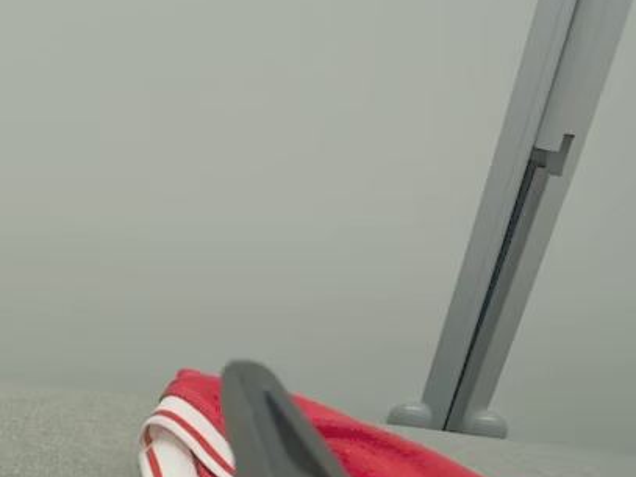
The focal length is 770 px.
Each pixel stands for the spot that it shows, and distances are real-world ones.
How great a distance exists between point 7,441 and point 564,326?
0.555 m

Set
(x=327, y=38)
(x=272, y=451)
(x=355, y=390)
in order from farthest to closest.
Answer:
(x=355, y=390) > (x=327, y=38) > (x=272, y=451)

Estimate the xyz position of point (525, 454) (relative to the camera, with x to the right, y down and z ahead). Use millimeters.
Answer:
(110, 119, 449)

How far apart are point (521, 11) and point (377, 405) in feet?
1.164

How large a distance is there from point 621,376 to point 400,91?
340 millimetres

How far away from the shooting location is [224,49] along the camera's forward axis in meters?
0.644

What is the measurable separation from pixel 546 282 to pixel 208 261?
29.5 cm

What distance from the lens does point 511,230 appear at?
0.750 m

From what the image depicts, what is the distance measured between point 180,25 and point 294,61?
0.316ft

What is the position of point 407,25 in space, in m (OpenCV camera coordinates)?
(0.064, -0.164, 0.665)

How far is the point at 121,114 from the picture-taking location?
0.645 metres

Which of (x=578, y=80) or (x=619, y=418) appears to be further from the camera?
(x=619, y=418)

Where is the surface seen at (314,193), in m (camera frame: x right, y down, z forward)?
(-0.005, -0.037, 0.692)

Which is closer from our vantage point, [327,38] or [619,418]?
[327,38]

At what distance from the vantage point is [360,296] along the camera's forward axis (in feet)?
2.383

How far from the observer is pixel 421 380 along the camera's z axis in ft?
2.490

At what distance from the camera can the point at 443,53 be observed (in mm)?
677

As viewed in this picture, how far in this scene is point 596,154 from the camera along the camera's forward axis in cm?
72.1

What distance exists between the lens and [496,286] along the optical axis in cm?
76.0

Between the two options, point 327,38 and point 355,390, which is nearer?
point 327,38

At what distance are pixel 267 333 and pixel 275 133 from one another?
0.599ft

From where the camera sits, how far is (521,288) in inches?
29.55

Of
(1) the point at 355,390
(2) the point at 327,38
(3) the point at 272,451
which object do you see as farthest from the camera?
(1) the point at 355,390
